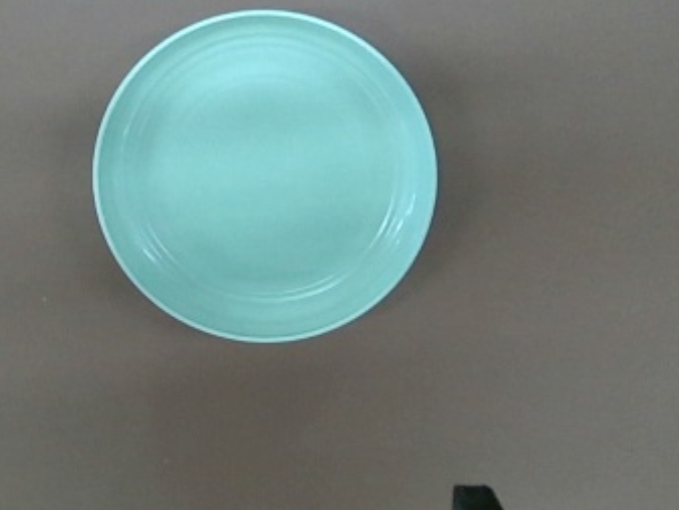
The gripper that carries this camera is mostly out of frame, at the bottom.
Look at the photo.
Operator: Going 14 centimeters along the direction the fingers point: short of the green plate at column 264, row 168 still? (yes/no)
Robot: Yes
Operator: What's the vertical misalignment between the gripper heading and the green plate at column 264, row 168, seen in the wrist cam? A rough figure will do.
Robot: Up by 6 centimeters
